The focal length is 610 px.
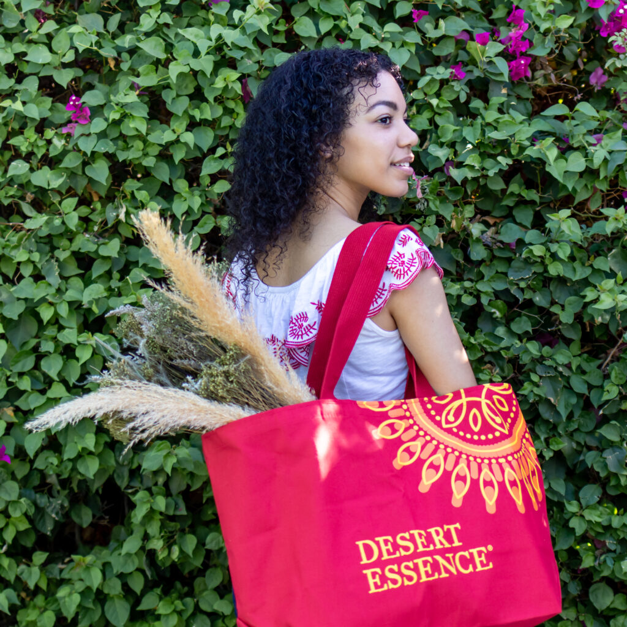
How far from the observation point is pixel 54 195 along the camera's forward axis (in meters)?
2.47

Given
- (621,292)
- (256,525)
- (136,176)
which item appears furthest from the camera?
(136,176)

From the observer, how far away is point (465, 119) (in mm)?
2281

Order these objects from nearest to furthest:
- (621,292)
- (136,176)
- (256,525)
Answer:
(256,525) → (621,292) → (136,176)

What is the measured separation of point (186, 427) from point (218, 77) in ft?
4.29

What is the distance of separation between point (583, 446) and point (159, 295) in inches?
64.5

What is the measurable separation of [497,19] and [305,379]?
1672mm

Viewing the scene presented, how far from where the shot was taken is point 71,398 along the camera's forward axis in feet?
7.95

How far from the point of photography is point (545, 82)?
238 centimetres

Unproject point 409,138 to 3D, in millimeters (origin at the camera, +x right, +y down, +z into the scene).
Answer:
(273, -499, 1738)

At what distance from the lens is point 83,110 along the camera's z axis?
2395mm

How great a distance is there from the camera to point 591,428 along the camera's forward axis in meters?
2.26

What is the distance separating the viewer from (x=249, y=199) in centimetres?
188

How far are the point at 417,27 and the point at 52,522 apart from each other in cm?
249

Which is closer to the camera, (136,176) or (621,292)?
(621,292)

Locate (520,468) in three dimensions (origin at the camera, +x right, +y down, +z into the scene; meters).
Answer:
(0.46, 0.34, 1.36)

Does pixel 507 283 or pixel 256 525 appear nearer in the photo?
pixel 256 525

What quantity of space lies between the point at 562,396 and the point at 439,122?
43.8 inches

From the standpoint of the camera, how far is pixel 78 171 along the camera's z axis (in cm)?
245

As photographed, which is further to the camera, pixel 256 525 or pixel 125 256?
pixel 125 256

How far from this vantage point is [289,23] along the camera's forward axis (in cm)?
245

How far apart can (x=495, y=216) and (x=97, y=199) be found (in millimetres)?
1611

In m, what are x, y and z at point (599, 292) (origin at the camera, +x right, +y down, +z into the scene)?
(1.00, -0.07, 2.13)
